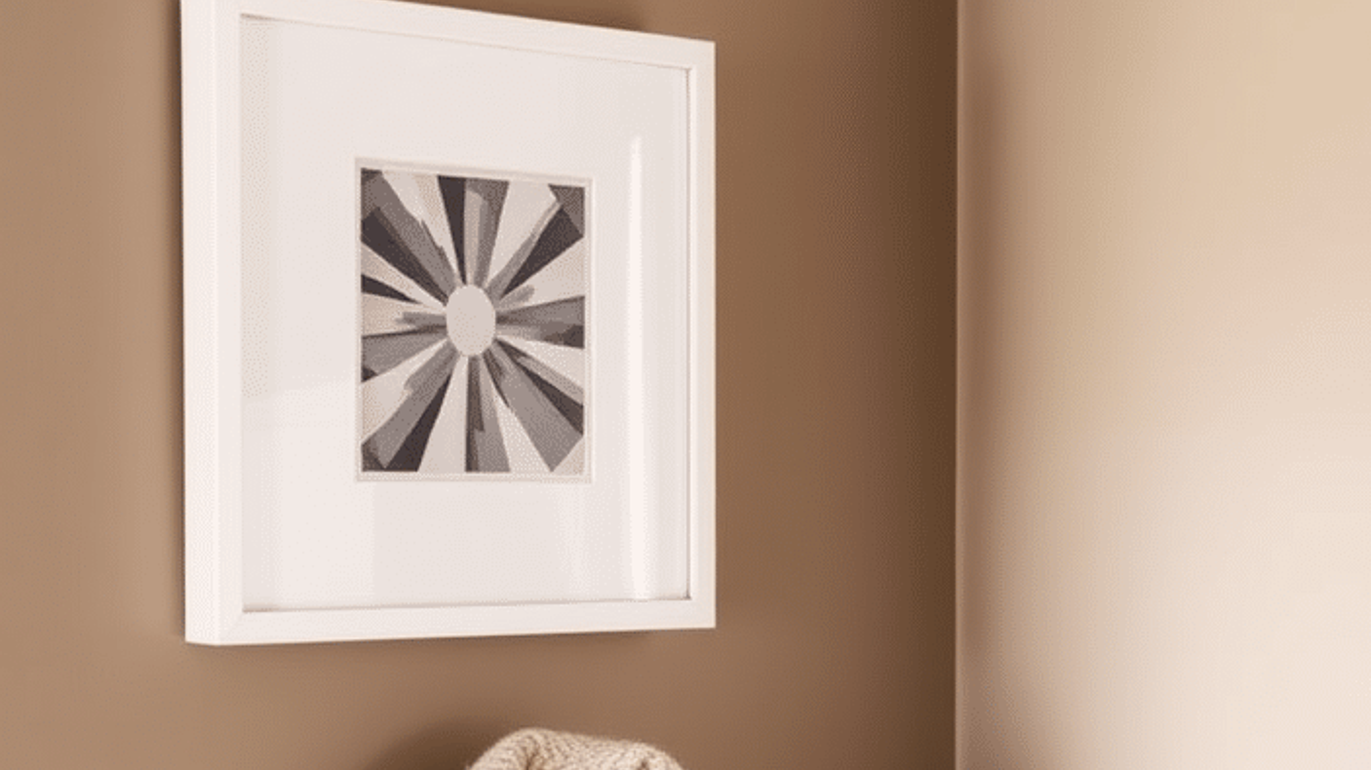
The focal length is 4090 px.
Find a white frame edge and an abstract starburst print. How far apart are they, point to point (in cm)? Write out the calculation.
White frame edge: at (221, 318), depth ≈ 152.1 cm
Abstract starburst print: at (474, 324), depth ≈ 159.1 cm
Offset across the image ≈ 8.6 cm
Depth offset = 159.1 - 152.1 = 7.0 cm
Straight-line distance = √(offset across the image² + depth offset²) = √(8.6² + 7.0²) = 11.1 cm
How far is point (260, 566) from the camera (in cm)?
153.9
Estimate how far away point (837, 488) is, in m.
1.756
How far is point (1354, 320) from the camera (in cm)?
161.1
